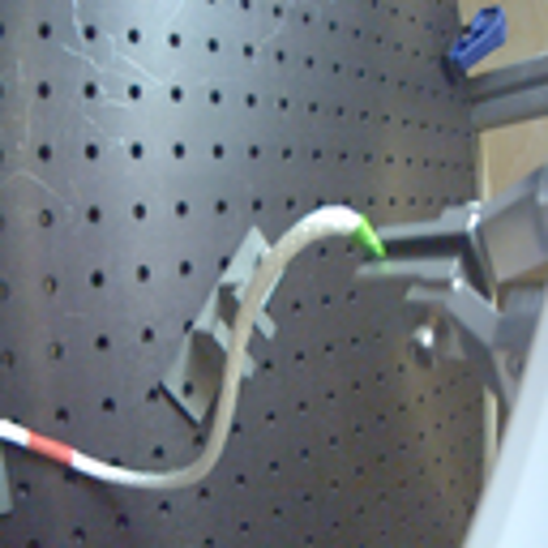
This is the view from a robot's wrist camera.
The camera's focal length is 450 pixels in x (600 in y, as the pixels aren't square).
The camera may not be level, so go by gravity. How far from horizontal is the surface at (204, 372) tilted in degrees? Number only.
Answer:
1
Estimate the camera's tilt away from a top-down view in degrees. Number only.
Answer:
35
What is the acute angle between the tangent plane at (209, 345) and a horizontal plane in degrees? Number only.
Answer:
87
